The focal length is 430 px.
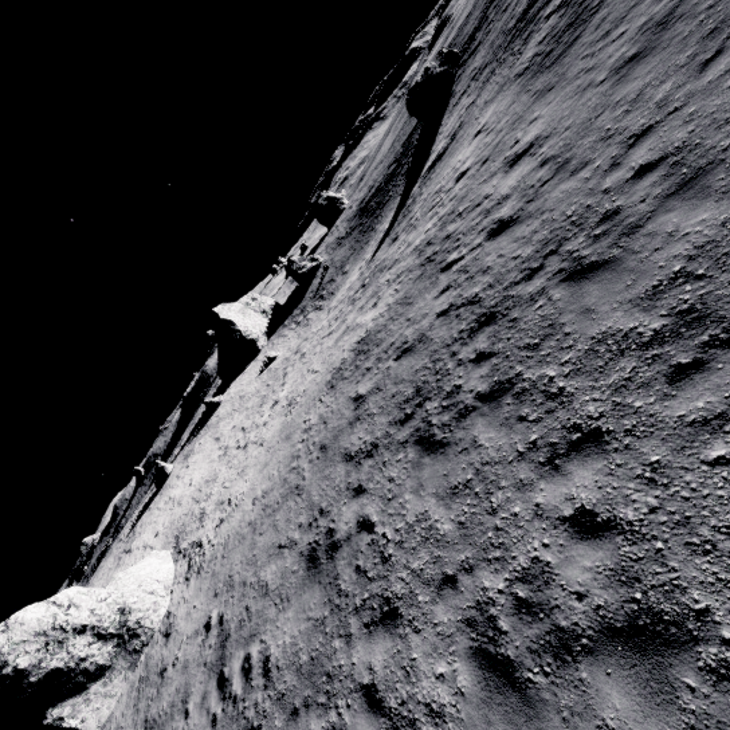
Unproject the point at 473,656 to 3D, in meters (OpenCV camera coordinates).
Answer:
(1.31, 3.53, 5.14)

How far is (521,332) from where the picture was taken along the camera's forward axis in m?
7.65

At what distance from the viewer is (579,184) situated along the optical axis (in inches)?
335

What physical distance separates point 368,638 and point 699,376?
6.06 m

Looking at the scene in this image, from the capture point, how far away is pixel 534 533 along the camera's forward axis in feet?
17.3

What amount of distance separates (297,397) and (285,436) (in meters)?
3.41

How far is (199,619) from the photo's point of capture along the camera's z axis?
13952 millimetres

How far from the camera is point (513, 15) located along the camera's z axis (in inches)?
985

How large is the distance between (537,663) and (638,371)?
3503mm

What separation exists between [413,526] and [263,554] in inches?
278

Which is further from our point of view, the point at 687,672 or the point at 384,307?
the point at 384,307

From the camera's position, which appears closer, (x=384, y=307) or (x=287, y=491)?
(x=287, y=491)

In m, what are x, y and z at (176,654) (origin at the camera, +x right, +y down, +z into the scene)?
(-5.93, 9.13, 13.73)

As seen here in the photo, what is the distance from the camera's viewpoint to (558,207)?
877 cm

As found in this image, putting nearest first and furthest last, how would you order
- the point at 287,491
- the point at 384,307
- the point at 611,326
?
the point at 611,326
the point at 287,491
the point at 384,307

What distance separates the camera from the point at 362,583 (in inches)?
308

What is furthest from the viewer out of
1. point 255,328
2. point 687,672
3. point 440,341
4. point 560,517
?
point 255,328

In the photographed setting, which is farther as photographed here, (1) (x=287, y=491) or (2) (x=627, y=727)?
(1) (x=287, y=491)

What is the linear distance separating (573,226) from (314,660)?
9342mm

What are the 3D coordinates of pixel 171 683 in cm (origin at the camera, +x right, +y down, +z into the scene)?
(-564, 932, 1271)

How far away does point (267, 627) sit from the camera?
32.8 ft

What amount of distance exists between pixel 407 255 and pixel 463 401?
1201 cm

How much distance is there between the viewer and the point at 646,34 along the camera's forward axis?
356 inches
